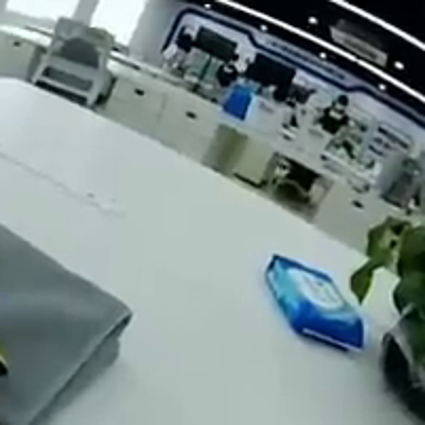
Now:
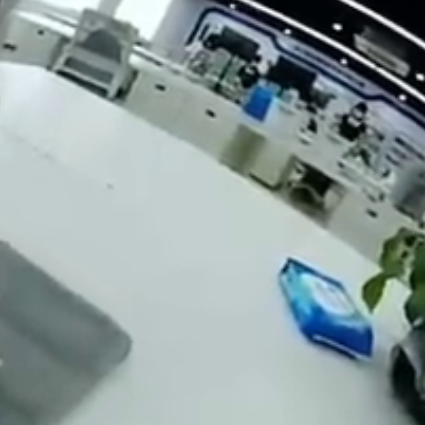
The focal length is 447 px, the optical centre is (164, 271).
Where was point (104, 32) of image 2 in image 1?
[80, 40]
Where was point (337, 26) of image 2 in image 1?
[312, 20]
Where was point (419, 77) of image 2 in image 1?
[398, 65]
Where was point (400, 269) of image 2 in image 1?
[388, 258]
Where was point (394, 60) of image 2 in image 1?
[372, 50]
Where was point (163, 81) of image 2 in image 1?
[142, 85]
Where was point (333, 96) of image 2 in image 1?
[313, 90]
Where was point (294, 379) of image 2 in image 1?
[287, 375]
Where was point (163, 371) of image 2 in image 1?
[155, 374]
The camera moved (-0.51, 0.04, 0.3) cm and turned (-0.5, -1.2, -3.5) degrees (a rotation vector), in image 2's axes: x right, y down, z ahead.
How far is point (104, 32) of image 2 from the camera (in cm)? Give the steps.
Match in image 1: (80, 40)
Lens distortion: too large to triangulate
Estimated depth ≈ 272.6 cm
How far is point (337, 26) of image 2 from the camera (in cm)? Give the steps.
Match in image 1: (312, 20)
Lens distortion: too large to triangulate
Estimated depth ≈ 497.1 cm
